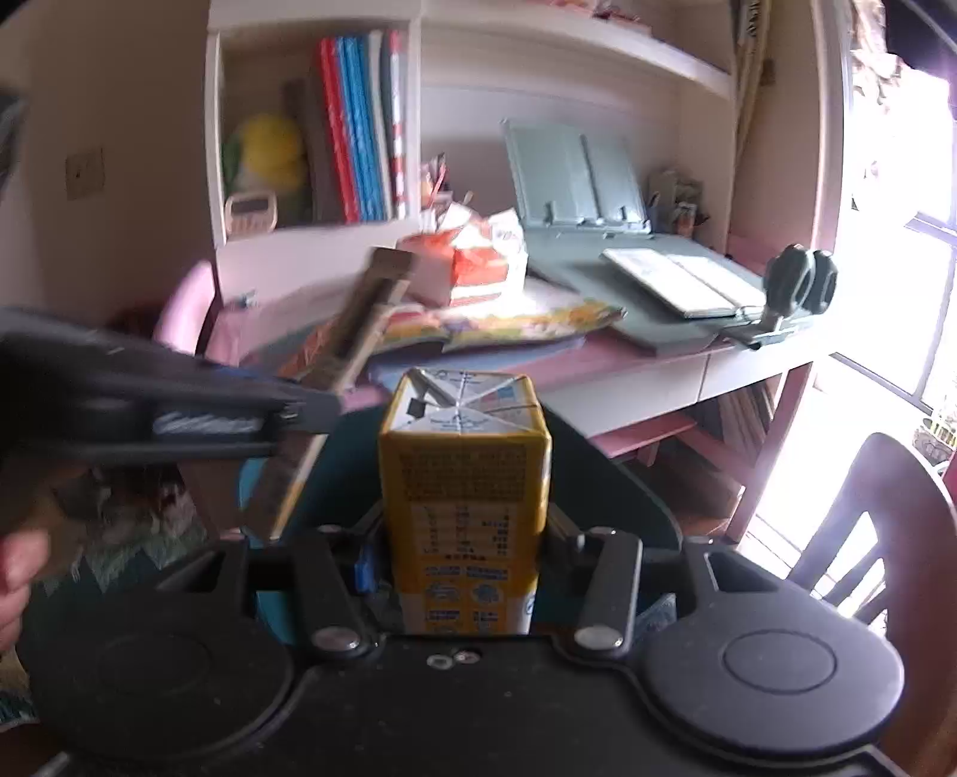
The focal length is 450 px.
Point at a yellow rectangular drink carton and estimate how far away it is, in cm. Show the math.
Position in the image: (464, 491)
Edge pixels: (382, 499), (547, 501)
Apparent span = √((547 - 382)² + (501 - 499)²) = 165 px
True span ≈ 3.9 cm
Distance from the camera = focal length × true span / apparent span = 450 × 3.9 / 165 = 10.6 cm
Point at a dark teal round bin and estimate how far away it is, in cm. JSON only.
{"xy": [622, 496], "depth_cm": 27.4}
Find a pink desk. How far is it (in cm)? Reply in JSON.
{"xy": [599, 359], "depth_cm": 41.7}
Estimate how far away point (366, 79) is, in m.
0.48
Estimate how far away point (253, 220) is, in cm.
54.6
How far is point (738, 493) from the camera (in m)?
1.12
